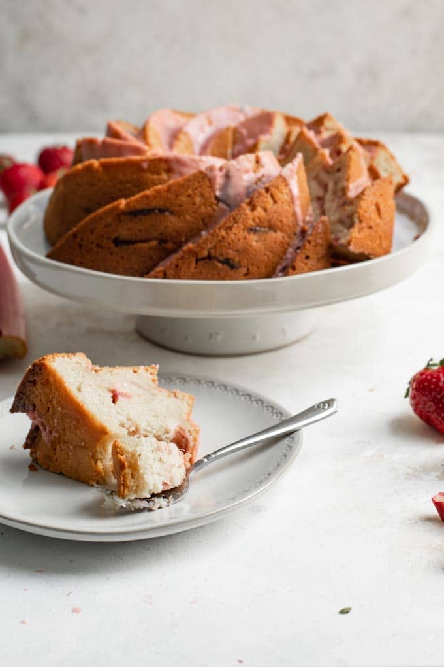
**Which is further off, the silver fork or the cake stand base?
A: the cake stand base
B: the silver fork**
A

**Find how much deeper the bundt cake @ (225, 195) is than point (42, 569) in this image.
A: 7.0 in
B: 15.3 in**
A

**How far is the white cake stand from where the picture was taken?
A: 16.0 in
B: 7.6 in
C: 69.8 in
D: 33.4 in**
D

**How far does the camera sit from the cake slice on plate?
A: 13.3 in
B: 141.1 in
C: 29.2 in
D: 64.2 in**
C

